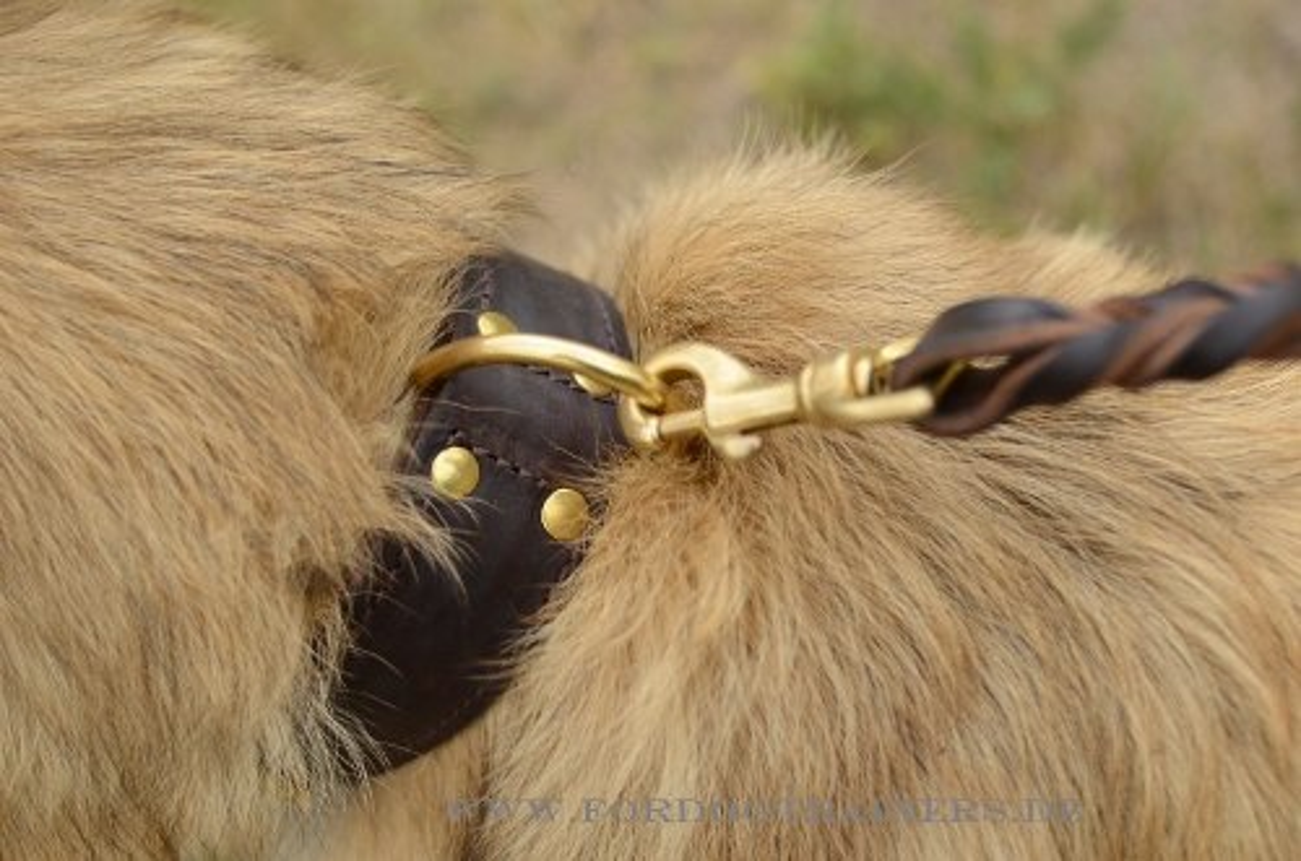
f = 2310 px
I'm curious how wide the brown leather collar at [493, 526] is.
Approx. 3.9 cm.
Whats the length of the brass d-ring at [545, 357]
Approx. 5.0 cm.
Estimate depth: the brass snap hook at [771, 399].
Approx. 45.1 cm.
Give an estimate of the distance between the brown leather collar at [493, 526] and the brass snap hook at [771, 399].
Approx. 6.8 cm.
